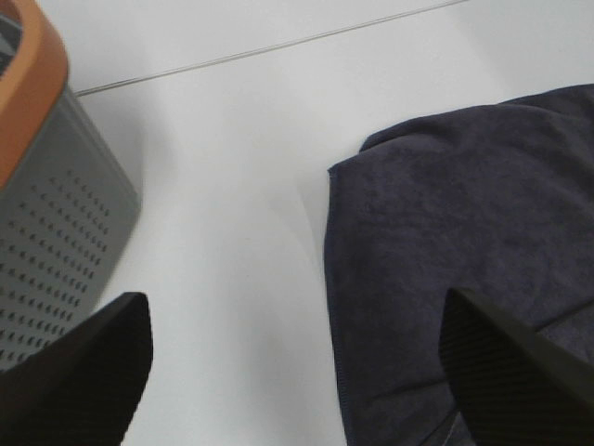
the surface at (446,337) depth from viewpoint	0.118 m.
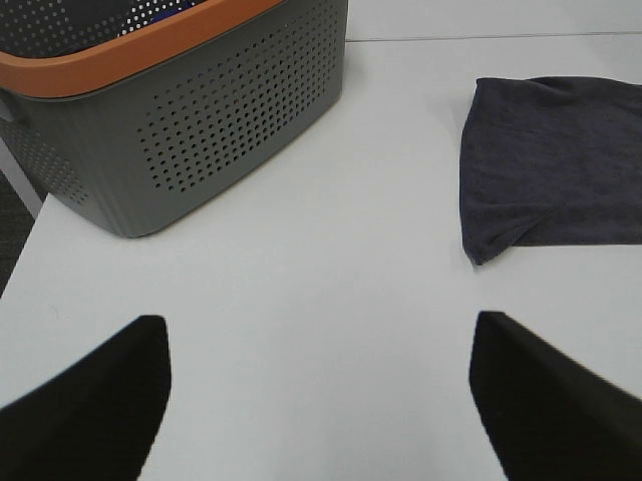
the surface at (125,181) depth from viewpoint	0.408 m.
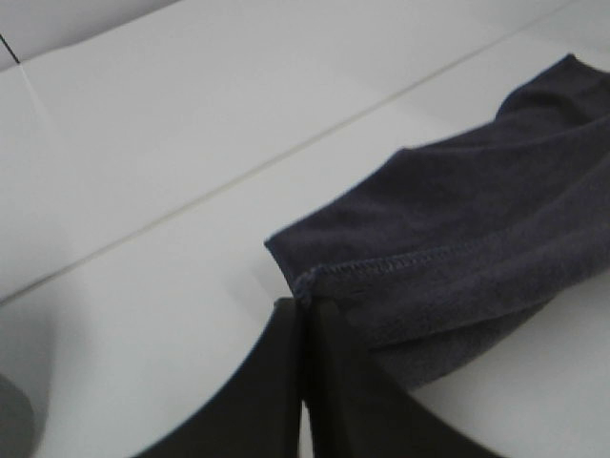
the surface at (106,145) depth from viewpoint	0.508 m.
